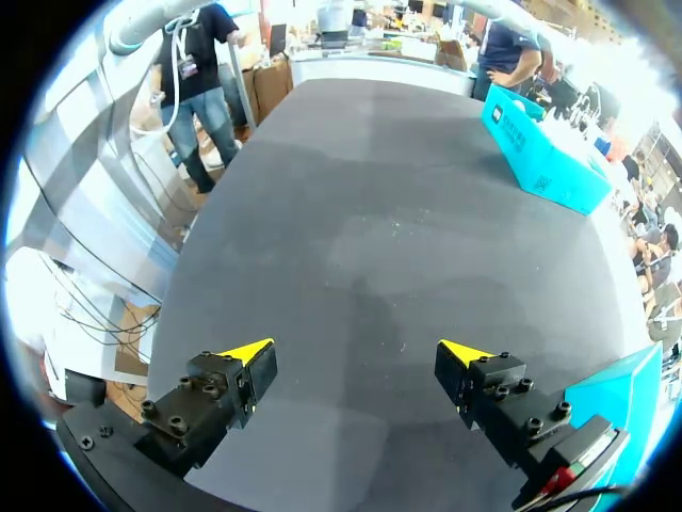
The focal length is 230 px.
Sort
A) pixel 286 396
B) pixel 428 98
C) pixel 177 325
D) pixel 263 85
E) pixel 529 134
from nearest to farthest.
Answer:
pixel 286 396 → pixel 177 325 → pixel 529 134 → pixel 428 98 → pixel 263 85

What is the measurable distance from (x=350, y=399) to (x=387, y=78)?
151.6cm

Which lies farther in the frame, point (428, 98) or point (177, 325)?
point (428, 98)

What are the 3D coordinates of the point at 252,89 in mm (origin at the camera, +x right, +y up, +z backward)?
(-878, 1460, -1313)

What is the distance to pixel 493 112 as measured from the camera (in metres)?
0.453

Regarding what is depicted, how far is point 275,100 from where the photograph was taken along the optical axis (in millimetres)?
1533

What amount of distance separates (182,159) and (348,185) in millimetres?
1289

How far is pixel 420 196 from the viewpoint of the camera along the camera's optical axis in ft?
1.149

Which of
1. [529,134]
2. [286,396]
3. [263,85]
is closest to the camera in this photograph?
[286,396]

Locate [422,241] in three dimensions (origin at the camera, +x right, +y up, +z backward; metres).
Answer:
(0.095, 0.030, -0.309)

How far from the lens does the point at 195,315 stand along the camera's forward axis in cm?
24.9

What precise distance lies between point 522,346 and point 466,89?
1491 mm

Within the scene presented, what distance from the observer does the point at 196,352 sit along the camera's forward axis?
0.742ft

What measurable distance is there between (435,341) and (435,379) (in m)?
0.046

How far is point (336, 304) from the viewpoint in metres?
0.266

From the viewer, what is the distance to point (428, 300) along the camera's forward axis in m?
0.269

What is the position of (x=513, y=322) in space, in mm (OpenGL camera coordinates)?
(222, -85, -252)

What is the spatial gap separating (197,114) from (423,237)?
4.409ft

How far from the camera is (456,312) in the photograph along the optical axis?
0.262 metres

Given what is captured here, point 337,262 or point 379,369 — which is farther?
point 337,262

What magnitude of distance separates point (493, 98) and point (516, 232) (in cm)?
45.6

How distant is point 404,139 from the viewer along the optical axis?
1.429ft

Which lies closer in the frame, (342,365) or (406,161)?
(342,365)
